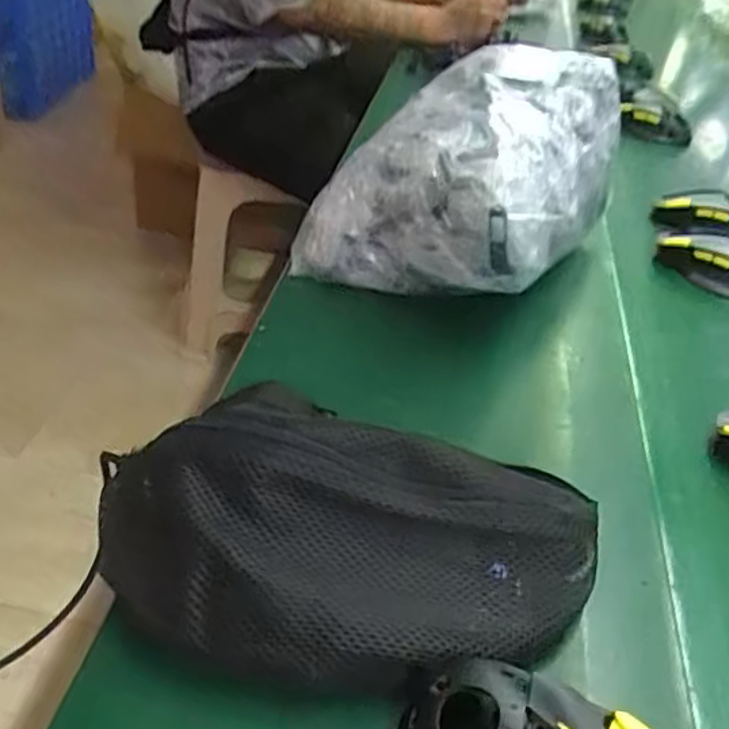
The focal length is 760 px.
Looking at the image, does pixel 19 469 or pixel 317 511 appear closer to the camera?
pixel 317 511

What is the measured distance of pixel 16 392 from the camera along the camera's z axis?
4.982ft

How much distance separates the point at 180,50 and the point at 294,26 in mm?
200

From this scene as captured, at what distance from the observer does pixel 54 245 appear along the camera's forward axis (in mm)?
1891

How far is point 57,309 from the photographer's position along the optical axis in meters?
1.723

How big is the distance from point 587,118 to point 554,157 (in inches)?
2.34

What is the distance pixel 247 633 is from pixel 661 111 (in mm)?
905

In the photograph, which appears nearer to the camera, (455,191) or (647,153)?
(455,191)

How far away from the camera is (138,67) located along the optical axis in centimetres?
171.5

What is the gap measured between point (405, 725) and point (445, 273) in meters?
0.347

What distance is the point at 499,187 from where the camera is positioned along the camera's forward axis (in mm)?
536

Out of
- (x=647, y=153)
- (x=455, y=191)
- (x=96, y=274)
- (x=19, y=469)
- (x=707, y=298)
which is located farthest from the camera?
(x=96, y=274)

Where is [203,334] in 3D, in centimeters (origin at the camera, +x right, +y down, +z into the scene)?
(-35.2, -6.7, 167.2)

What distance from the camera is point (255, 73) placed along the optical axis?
4.374 feet

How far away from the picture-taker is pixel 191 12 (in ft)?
3.962

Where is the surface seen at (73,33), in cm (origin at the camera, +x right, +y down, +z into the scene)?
(-97.2, -110.7, 255.3)

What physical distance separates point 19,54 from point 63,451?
64.86 inches

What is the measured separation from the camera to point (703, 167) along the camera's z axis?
3.308 ft

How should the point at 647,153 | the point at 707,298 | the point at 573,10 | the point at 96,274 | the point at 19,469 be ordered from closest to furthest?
the point at 707,298
the point at 647,153
the point at 19,469
the point at 573,10
the point at 96,274

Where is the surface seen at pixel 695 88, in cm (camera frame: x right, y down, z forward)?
(87.6, -72.9, 201.9)

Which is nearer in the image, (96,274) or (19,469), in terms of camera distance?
(19,469)

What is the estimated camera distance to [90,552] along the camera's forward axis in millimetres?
1237

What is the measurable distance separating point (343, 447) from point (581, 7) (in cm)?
152.6
